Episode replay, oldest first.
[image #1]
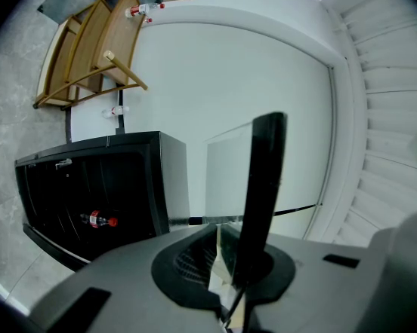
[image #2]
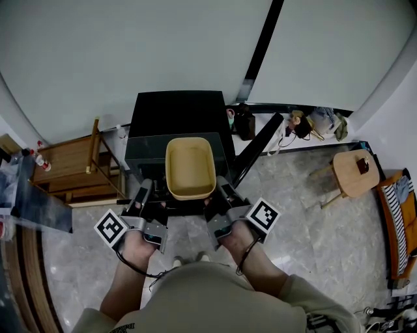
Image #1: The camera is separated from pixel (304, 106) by seventy-eight centimetres.
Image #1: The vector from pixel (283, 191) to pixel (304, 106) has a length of eighty-six centimetres.
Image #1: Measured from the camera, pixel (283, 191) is ninety-nine centimetres away.
